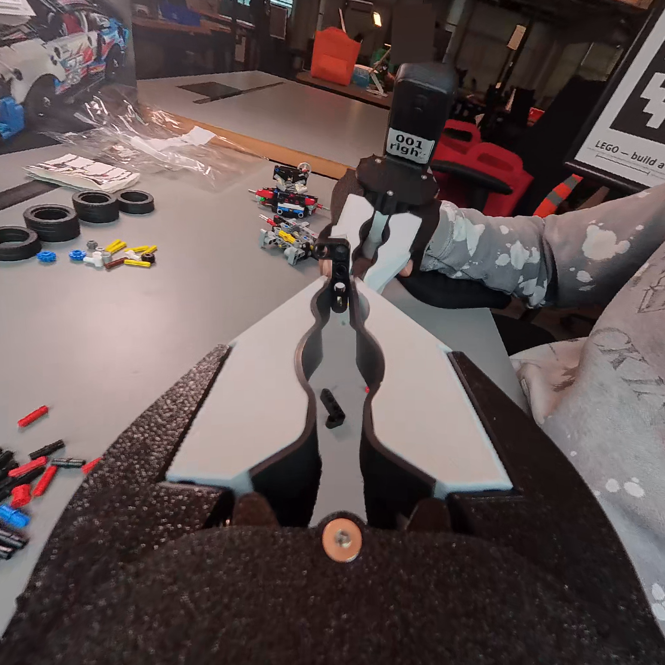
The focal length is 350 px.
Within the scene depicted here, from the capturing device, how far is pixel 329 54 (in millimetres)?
2360

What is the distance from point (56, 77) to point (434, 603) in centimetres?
72.6

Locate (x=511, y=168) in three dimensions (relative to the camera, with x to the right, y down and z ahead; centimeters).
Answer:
(53.1, -48.8, 99.2)

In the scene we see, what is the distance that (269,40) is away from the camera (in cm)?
309.2

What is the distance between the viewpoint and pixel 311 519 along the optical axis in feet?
0.716

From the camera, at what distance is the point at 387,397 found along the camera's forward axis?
8.1 cm

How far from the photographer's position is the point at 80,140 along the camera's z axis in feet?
1.718

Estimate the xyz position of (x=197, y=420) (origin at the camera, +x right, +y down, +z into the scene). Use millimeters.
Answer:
(-29, 19, 77)

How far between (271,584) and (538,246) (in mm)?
486

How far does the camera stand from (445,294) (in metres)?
0.427

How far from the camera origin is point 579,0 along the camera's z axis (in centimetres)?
441.2

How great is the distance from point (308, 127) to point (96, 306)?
0.795 m

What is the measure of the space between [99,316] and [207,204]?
0.266 meters

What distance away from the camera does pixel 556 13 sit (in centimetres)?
455.6

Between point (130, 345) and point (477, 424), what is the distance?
28.5cm

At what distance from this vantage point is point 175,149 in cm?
56.3

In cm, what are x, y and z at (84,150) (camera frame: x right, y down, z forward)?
(-36.9, -27.3, 51.2)

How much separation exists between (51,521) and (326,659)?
0.704ft
